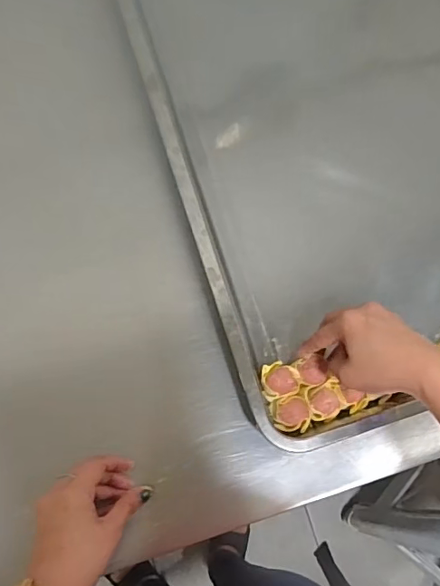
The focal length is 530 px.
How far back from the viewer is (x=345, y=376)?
0.414 meters

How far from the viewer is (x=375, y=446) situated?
49.4cm

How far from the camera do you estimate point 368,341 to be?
40.2 cm

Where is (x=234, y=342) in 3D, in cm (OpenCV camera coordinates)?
(1.5, 4.8, 46.9)

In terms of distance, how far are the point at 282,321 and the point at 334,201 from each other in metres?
0.134

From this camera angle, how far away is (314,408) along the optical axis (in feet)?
1.541

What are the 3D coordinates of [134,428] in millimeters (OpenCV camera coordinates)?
(-82, 135, 501)

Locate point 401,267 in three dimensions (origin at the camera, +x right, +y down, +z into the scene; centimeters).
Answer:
(19.1, -2.0, 56.3)

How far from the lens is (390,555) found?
119.1cm

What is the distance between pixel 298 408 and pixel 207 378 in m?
0.099

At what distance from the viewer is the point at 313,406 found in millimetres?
470

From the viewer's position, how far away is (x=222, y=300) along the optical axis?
1.579ft

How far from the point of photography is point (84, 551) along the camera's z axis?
37.7cm

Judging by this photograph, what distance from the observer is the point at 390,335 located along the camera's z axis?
15.66 inches

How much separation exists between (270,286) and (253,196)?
8.9 cm
